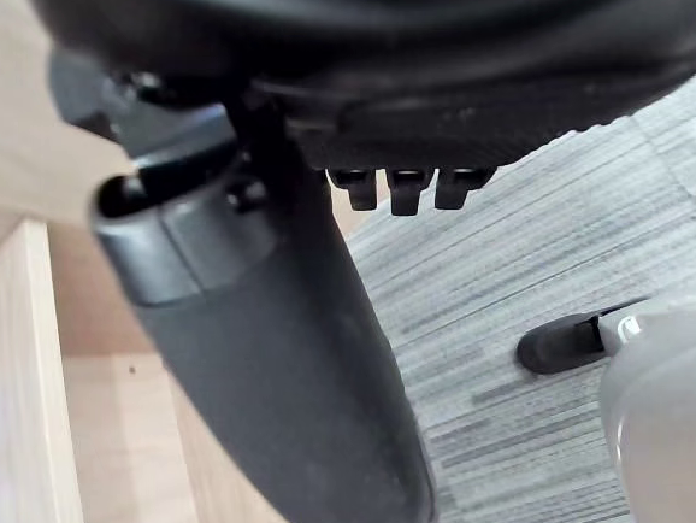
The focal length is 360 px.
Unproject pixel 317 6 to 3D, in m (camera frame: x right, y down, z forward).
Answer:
(-0.003, -0.028, 0.040)

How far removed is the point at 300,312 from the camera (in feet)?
0.188

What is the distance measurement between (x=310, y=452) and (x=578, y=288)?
22.63 inches

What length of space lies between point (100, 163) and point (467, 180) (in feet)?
1.098

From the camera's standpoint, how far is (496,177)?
0.606m

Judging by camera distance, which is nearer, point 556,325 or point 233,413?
point 233,413

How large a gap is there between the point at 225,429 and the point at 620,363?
0.228 metres

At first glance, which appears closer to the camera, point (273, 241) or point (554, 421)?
point (273, 241)

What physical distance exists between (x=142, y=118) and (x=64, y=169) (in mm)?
345

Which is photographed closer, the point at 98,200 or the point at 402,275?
the point at 98,200

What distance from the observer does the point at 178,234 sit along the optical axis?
1.92 inches

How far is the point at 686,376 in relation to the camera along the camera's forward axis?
0.146 metres

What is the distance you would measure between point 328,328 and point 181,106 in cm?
3.8

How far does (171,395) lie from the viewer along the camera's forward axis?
2.470ft

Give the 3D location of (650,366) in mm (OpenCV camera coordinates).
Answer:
(146, 51, 167)

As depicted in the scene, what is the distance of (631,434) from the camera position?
0.163 metres

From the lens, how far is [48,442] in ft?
0.947

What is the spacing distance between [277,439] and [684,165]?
0.665 meters

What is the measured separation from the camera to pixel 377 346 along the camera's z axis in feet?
0.234

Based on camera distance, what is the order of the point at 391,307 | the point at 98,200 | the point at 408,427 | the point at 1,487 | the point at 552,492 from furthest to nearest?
the point at 391,307, the point at 552,492, the point at 1,487, the point at 408,427, the point at 98,200

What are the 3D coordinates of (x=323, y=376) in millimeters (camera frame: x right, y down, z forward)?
(-4, 19, 61)

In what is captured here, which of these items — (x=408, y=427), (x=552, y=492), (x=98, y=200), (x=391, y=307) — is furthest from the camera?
(x=391, y=307)

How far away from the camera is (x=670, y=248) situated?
479 mm
